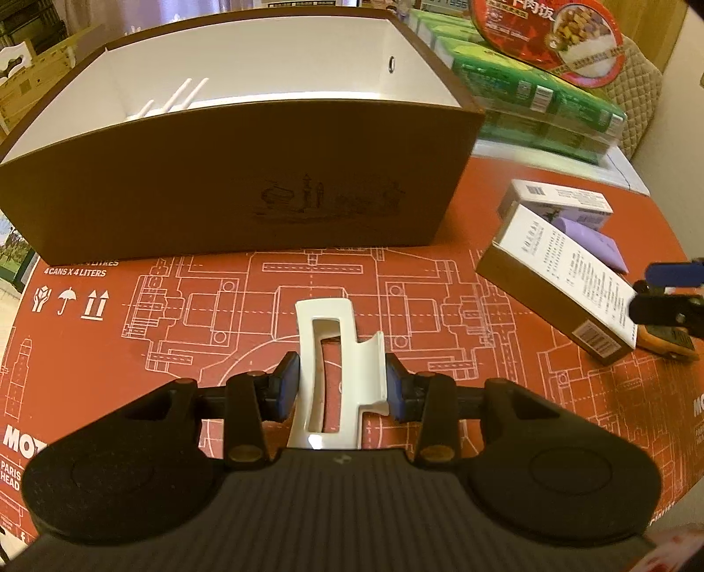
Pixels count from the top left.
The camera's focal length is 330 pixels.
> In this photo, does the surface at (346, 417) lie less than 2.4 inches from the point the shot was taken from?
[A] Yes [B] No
B
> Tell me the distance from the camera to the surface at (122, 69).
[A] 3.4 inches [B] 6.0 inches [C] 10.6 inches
C
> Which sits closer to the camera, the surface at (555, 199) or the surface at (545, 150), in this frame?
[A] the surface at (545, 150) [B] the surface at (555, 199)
B
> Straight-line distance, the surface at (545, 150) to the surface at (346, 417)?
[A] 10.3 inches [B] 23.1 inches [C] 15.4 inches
C
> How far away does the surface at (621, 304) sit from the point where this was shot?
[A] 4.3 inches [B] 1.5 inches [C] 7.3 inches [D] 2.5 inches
C
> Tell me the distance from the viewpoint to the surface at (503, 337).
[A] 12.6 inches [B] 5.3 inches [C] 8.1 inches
C
